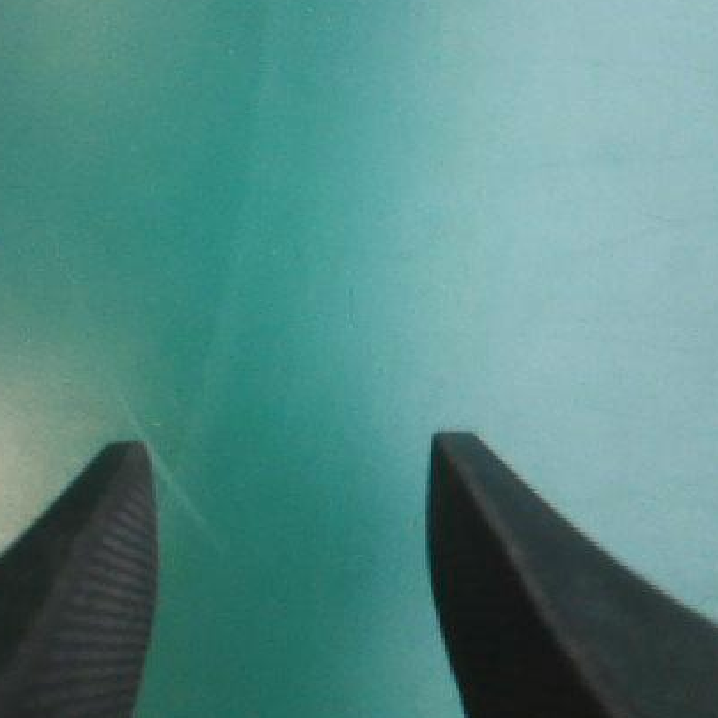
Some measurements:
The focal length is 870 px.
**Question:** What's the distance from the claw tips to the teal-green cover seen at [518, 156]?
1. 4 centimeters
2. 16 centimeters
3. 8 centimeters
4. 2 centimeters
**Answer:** 2. 16 centimeters

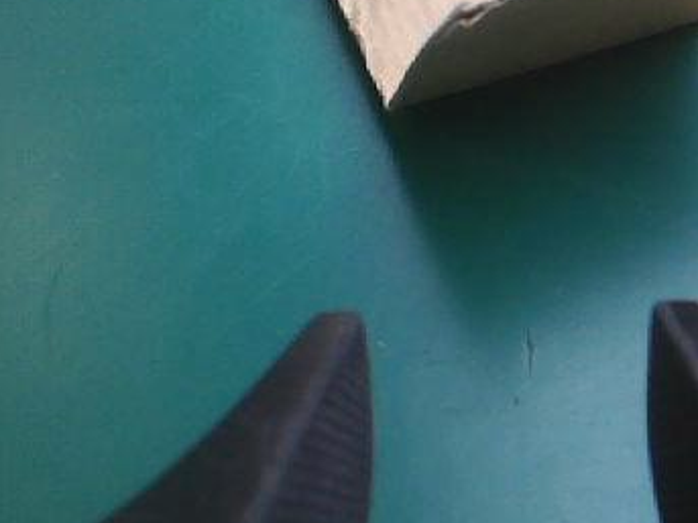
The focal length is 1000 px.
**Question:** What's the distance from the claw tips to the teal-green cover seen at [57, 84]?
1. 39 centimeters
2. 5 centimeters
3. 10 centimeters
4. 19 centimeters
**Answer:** 4. 19 centimeters

